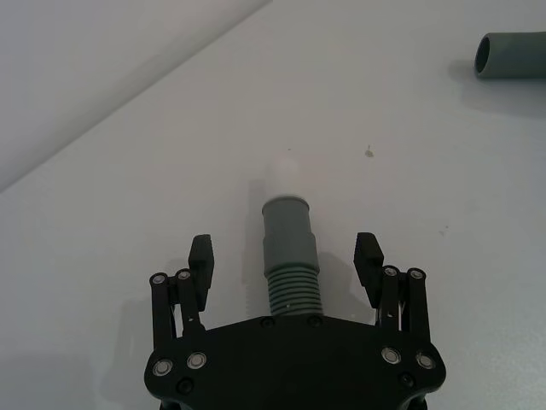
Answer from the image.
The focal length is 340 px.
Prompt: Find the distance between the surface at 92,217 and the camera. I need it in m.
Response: ~0.197m.

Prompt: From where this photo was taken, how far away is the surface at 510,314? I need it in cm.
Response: ~15.3cm.

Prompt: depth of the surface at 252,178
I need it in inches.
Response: ~8.0in.

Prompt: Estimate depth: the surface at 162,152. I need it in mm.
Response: ~219mm.

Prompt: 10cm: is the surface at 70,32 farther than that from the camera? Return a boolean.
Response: True

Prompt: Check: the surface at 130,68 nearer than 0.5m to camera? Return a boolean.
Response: True

